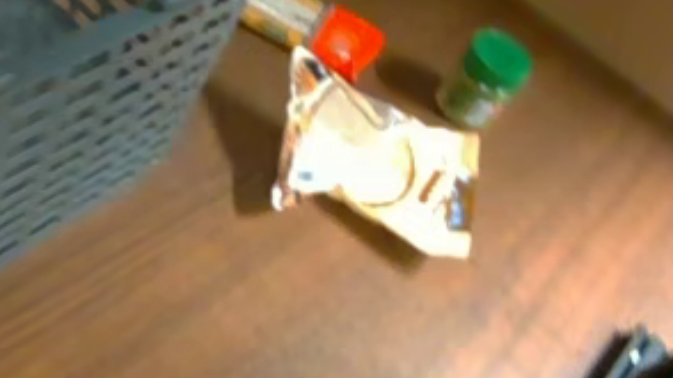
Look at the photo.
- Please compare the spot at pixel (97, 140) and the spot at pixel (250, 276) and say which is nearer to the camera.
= spot at pixel (97, 140)
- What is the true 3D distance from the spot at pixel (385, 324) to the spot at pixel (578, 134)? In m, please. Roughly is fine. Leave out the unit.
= 0.39
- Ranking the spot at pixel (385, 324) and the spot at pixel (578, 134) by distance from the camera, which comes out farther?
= spot at pixel (578, 134)
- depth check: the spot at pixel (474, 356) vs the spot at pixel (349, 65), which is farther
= spot at pixel (349, 65)
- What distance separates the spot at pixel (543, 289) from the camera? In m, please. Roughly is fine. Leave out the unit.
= 0.74
